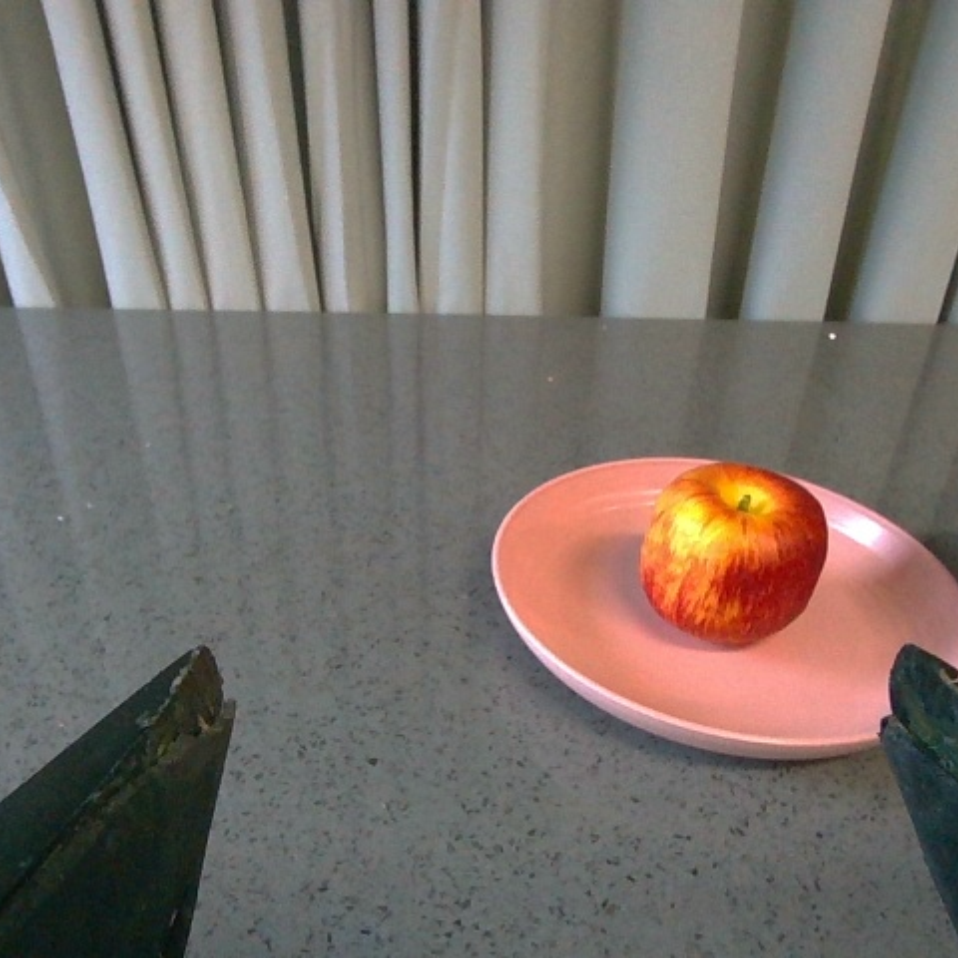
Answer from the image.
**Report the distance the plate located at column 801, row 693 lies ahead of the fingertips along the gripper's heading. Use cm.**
14.9 cm.

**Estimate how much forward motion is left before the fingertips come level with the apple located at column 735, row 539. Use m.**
0.166 m.

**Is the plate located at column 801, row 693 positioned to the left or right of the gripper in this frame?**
Right.

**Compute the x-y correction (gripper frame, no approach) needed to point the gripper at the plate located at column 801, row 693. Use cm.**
12.0 cm right / 15.2 cm down.

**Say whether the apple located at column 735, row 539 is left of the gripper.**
No.

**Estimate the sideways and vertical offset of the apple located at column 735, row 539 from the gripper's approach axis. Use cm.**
8.9 cm right / 9.2 cm down.

